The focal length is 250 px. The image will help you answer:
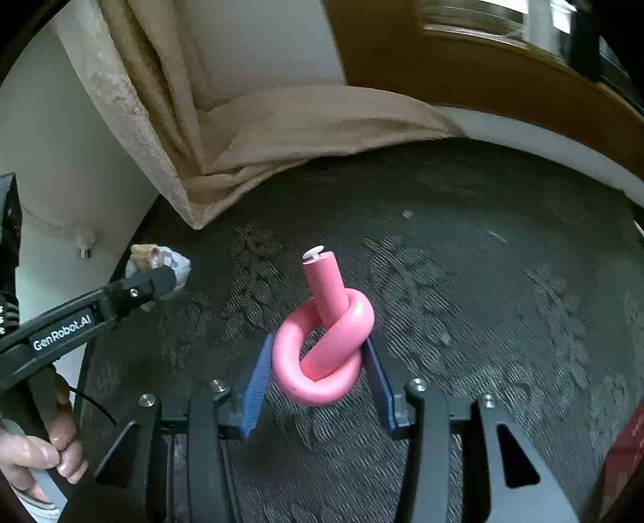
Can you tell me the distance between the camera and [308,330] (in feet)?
0.400

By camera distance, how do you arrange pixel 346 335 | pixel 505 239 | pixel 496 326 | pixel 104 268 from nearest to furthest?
pixel 346 335, pixel 496 326, pixel 505 239, pixel 104 268

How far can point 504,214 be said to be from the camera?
212 mm

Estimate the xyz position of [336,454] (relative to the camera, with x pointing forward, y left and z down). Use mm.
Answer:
(160, -15, 145)

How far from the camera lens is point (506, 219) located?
209 mm

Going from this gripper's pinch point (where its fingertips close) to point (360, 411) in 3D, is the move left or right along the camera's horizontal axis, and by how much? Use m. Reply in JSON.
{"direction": "right", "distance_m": 0.033}

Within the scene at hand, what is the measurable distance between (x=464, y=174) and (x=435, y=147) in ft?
0.218

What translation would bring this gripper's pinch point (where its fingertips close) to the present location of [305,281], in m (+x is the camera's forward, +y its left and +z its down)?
(0.116, 0.013, -0.029)

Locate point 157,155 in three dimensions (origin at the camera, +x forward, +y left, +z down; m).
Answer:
(0.193, 0.165, -0.122)

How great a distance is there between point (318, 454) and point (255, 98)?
0.439 meters

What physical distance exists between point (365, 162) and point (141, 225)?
425mm

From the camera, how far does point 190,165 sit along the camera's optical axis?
0.926 ft

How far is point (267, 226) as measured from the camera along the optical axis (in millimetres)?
296

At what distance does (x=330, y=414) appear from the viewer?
17.9cm

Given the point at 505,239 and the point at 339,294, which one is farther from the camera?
the point at 505,239

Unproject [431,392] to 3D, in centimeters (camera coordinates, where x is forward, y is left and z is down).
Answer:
(7.1, -3.9, 4.0)

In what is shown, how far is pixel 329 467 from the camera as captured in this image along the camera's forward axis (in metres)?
0.156

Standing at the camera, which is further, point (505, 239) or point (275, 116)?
point (275, 116)

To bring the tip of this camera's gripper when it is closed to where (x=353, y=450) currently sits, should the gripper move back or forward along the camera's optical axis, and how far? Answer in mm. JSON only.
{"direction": "forward", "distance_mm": 30}

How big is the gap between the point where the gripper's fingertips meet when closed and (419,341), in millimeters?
104

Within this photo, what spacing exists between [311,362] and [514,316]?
7.39 inches

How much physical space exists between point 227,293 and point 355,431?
0.641 ft

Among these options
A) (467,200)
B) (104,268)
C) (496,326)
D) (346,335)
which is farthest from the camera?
(104,268)

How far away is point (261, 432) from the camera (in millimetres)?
184

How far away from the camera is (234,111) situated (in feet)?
0.974

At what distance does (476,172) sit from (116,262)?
1.965 feet

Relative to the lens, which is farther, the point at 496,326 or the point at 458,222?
the point at 458,222
